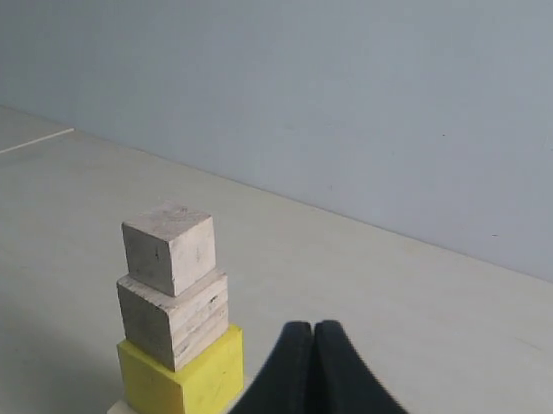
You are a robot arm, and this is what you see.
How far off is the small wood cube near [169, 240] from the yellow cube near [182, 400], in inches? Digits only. 4.3
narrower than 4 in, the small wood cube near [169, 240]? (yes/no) yes
